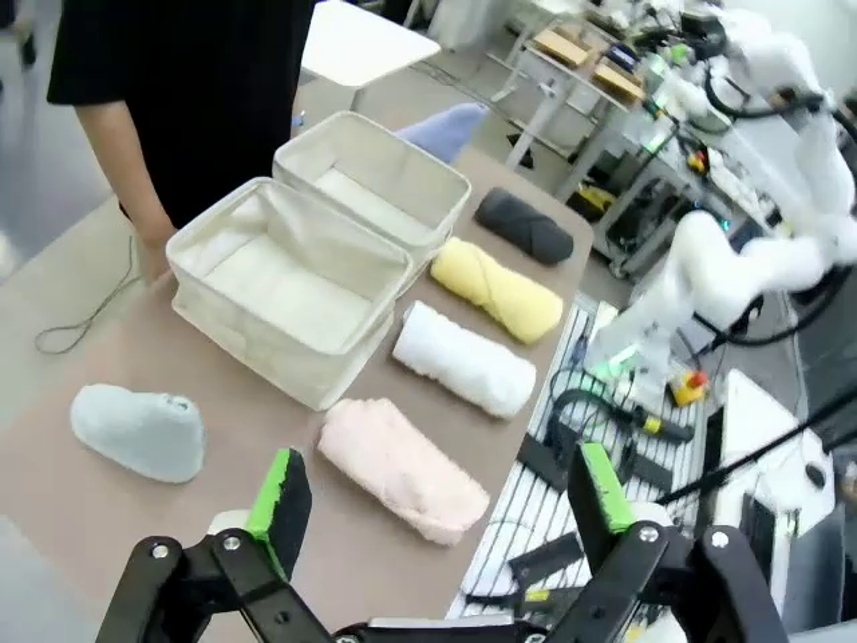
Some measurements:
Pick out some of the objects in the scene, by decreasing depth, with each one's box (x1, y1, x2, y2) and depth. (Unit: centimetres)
white table: [592, 110, 778, 279], 201.8 cm
brown cardboard box: [534, 29, 593, 70], 197.4 cm
brown cardboard box: [592, 58, 645, 104], 184.7 cm
white table: [301, 0, 441, 111], 127.8 cm
white table: [714, 370, 836, 608], 106.4 cm
dark gray rolled towel: [475, 188, 573, 265], 93.3 cm
light blue rolled towel: [396, 103, 489, 163], 91.8 cm
beige fabric storage bin: [273, 113, 471, 273], 88.0 cm
yellow rolled towel: [430, 237, 564, 343], 78.6 cm
beige fabric storage bin: [166, 178, 412, 410], 72.1 cm
white rolled towel: [392, 301, 537, 418], 67.5 cm
pink rolled towel: [319, 399, 490, 545], 58.8 cm

